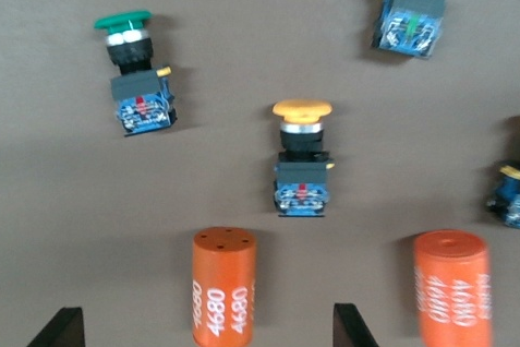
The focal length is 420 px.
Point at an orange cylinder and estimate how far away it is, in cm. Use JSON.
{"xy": [224, 249], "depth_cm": 28.8}
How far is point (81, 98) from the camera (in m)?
0.305
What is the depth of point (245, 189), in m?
0.318
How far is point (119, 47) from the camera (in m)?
0.269
